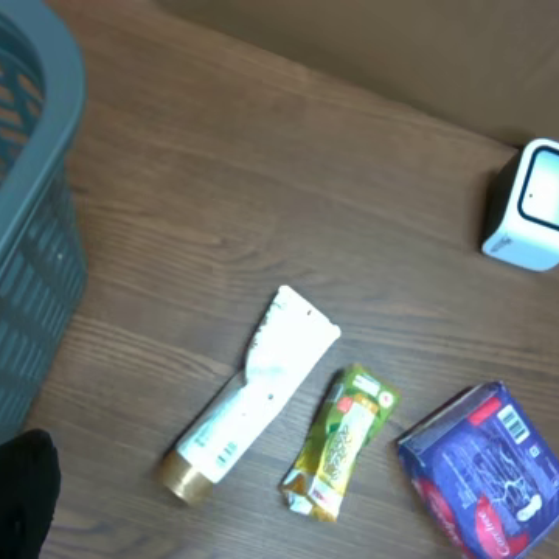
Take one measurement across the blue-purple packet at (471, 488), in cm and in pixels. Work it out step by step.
Physical size ≈ 12.6 cm
Endpoints: (433, 516), (541, 438)
Size in the image = √((541 − 433)² + (516 − 438)²) = 133 px
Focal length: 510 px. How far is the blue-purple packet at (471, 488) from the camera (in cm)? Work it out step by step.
Depth = focal length × physical size / size in the image = 510 × 12.6 / 133 = 48.3 cm
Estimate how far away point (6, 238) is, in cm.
21.7
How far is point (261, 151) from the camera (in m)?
0.570
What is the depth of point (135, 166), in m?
0.533
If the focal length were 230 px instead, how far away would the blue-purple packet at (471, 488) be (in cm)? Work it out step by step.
Depth = focal length × physical size / size in the image = 230 × 12.6 / 133 = 21.8 cm
